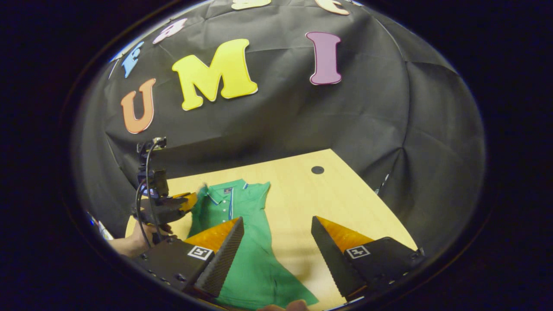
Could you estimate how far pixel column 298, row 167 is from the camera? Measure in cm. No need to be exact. 59 centimetres
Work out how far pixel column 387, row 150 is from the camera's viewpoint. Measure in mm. 586 millimetres
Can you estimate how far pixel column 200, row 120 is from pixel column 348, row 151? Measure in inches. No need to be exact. 28 inches
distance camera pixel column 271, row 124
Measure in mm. 572 millimetres
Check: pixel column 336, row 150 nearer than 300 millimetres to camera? no
